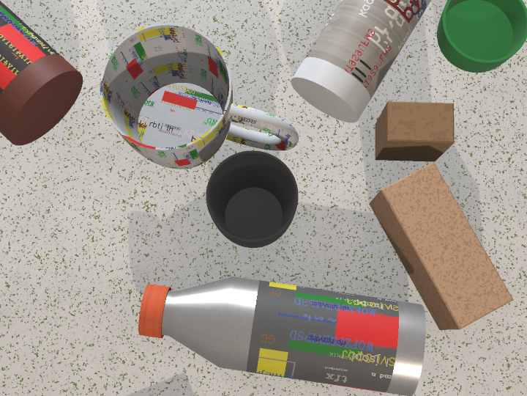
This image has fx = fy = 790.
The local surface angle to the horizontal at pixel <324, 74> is 14 deg.
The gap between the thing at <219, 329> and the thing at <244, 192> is 0.018 m.
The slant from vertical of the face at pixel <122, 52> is 1 deg.
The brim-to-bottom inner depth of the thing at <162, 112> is 0.081 m.
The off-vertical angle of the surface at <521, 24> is 4 deg.
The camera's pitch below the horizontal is 80 deg.
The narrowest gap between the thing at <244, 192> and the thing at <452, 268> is 0.049 m.
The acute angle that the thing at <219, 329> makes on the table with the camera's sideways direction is 8 deg.
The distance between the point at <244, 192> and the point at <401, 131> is 0.107 m.
